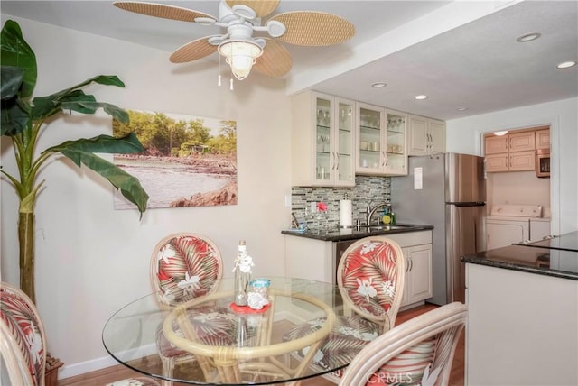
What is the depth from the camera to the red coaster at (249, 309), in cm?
162.3
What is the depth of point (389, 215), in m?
4.219
